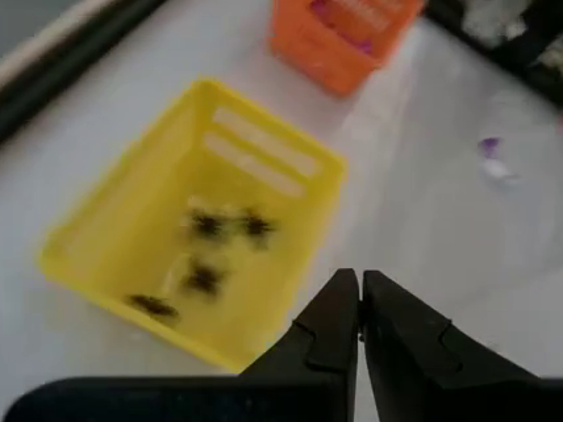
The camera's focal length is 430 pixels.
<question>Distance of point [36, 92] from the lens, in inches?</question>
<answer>11.1</answer>
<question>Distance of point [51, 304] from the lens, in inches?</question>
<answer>9.3</answer>
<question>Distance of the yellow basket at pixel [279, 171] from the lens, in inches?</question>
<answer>12.0</answer>
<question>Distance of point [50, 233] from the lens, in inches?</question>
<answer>7.8</answer>
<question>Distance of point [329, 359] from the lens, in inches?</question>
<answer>2.4</answer>
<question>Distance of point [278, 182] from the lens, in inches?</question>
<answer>12.2</answer>
